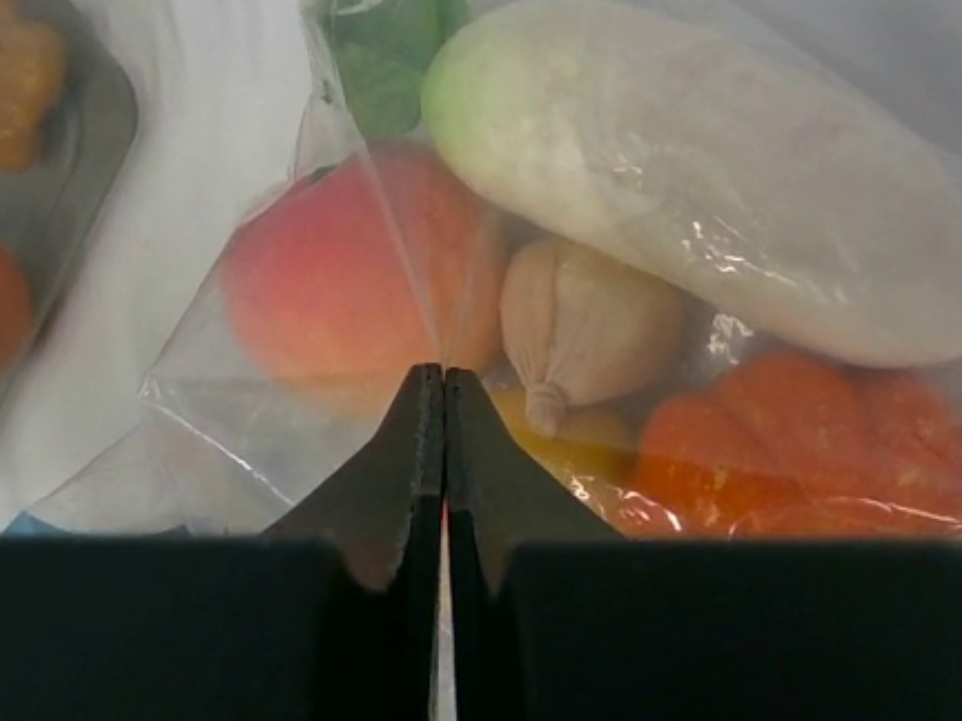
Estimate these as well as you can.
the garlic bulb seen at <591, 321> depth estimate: 19 cm.
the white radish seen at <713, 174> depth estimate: 18 cm.
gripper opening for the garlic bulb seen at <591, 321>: 4 cm.
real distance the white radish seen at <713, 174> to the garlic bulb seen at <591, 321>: 4 cm.
